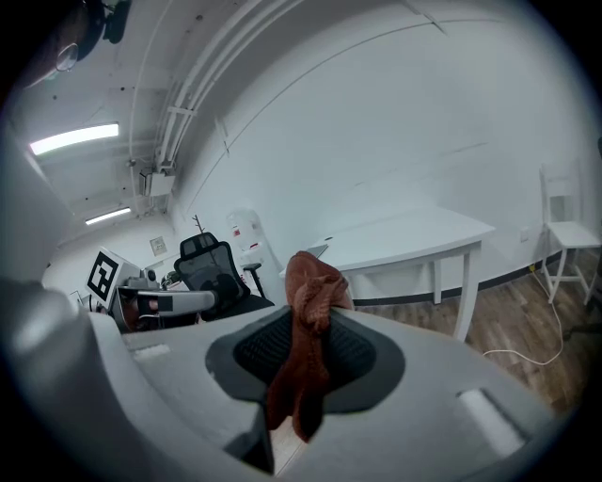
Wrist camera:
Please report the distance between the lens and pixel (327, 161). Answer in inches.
43.1in.
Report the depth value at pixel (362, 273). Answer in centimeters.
54.8cm.
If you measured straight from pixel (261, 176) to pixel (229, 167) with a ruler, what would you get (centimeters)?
66.1cm.
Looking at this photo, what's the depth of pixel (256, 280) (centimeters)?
118.8cm.
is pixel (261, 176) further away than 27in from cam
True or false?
True.
